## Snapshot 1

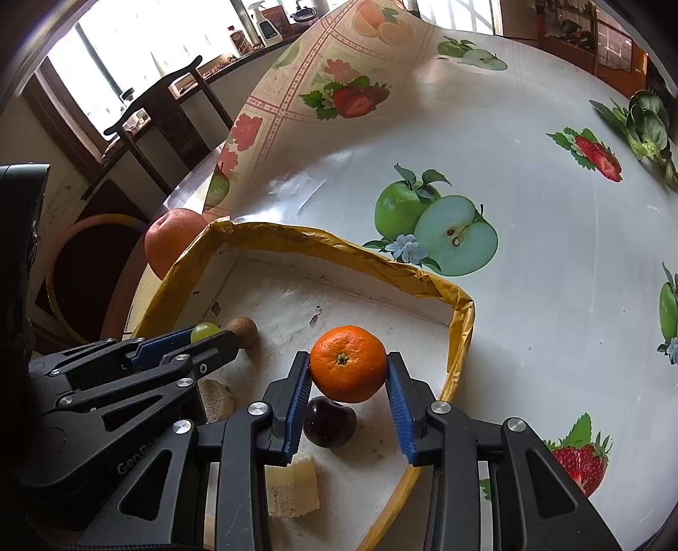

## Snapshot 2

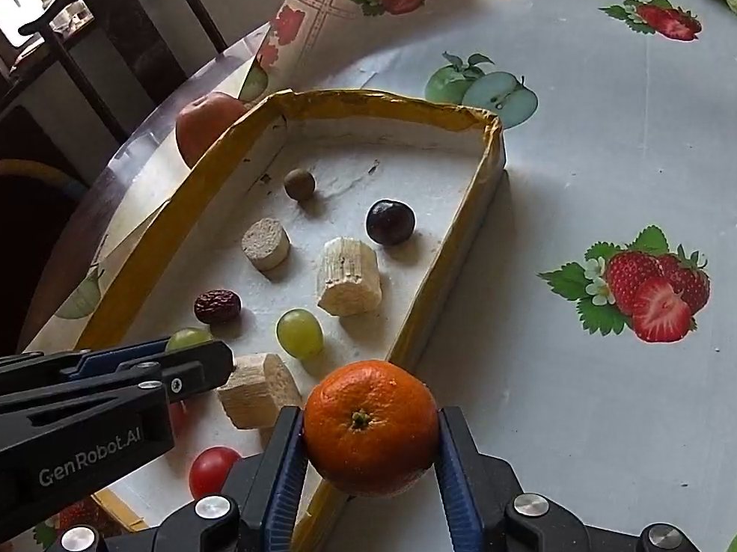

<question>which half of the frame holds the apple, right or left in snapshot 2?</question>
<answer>right</answer>
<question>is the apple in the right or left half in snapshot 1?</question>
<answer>right</answer>
